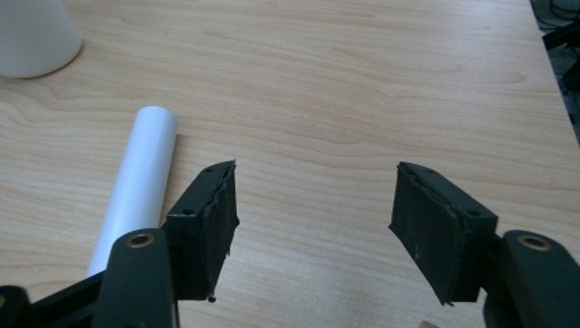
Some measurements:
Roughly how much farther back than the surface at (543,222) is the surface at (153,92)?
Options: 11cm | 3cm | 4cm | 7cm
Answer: 7cm
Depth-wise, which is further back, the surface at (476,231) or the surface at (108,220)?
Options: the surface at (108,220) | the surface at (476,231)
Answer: the surface at (108,220)
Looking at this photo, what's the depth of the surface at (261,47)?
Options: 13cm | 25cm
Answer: 25cm
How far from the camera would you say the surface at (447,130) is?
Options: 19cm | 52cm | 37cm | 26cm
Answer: 19cm
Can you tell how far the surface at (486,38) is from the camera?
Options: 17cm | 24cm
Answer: 24cm
